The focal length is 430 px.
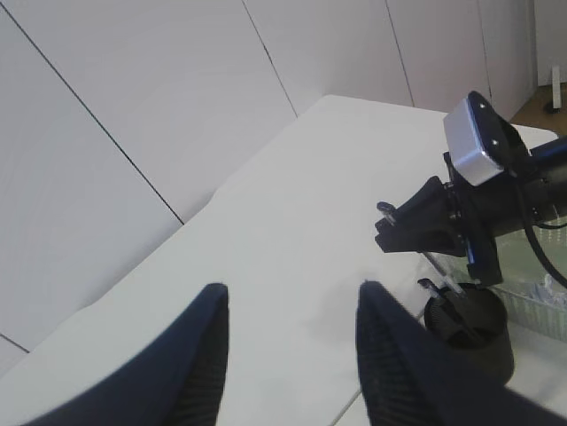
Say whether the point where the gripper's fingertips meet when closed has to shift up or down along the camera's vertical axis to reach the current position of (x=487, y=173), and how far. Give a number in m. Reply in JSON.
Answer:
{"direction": "up", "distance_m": 0.053}

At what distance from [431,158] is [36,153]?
0.721 metres

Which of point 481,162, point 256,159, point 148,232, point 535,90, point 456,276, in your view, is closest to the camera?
point 481,162

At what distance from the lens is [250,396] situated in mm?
624

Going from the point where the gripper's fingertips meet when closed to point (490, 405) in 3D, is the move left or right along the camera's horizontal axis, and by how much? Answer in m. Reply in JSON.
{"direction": "right", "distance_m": 0.029}

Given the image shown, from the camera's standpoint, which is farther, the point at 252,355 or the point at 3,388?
the point at 3,388

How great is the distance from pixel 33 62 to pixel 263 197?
48.8 cm

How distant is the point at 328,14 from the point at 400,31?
11.53 inches

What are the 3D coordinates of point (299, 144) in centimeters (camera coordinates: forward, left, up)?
(104.5, -3.8, 13.1)

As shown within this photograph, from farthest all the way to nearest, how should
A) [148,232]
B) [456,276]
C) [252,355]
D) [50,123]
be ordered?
[148,232] → [50,123] → [252,355] → [456,276]

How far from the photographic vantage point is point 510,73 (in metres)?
1.741

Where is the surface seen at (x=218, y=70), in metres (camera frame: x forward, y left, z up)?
(0.955, 0.144, 0.280)

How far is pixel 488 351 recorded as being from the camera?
1.479ft

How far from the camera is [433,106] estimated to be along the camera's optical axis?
1493mm

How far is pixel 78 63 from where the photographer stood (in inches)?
30.75

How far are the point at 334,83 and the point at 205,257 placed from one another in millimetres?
600

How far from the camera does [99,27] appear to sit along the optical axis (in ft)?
2.572

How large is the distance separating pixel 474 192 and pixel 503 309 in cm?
15.2

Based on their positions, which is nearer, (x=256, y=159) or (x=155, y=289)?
(x=155, y=289)

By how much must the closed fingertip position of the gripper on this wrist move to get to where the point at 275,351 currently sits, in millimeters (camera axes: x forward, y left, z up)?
(538, 15, -198)

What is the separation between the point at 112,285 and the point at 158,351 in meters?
0.964

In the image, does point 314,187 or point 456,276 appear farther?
point 314,187

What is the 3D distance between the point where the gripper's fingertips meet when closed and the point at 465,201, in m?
0.326

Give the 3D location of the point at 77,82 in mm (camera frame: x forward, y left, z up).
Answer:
(790, 372, 208)

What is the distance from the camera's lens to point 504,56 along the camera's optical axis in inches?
65.77

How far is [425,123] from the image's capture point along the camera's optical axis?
908 mm

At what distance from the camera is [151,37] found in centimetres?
84.5
